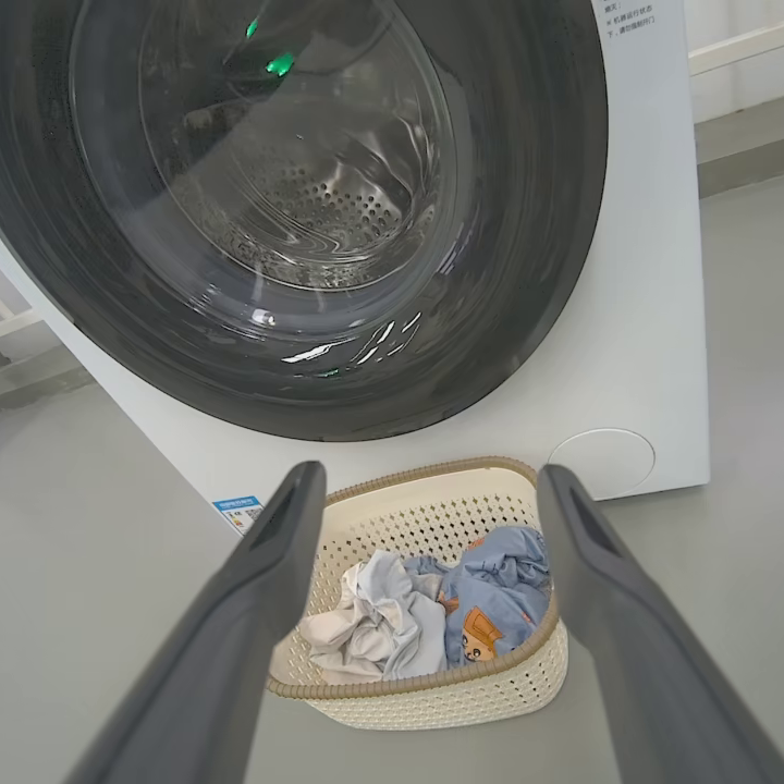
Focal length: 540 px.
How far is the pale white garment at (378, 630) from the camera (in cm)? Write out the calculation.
Real size ≈ 12.2 cm
Edge pixels: (322, 669), (429, 596)
Apparent size = √((429 - 322)² + (669 - 596)²) = 130 px
Depth = focal length · real size / apparent size = 540 · 12.2 / 130 = 50.7 cm
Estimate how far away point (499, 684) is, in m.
0.39
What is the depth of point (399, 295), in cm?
46.5
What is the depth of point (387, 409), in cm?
47.4
